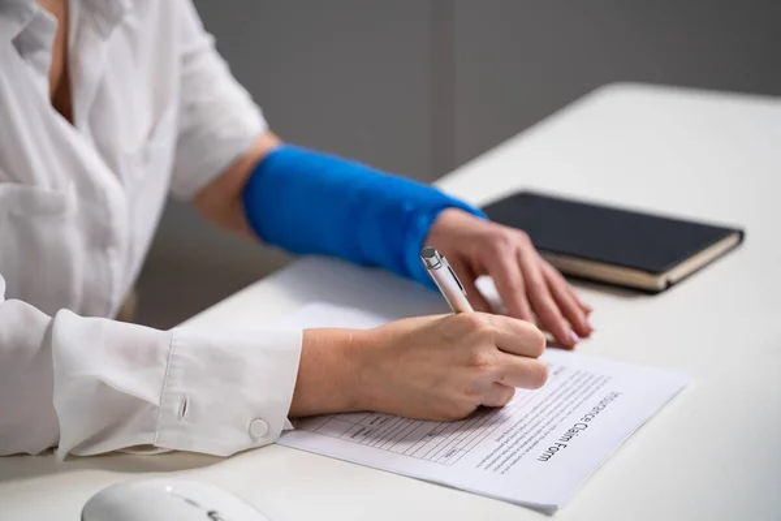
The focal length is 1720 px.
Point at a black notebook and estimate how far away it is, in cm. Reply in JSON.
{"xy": [613, 241], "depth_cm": 121.5}
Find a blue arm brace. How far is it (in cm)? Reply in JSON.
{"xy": [342, 210], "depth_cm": 125.4}
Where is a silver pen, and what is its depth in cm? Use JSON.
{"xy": [445, 280], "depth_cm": 99.6}
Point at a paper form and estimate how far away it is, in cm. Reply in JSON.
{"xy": [500, 436], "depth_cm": 97.4}
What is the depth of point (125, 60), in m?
1.25
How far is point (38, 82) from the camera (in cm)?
113.2
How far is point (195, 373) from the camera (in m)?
0.98
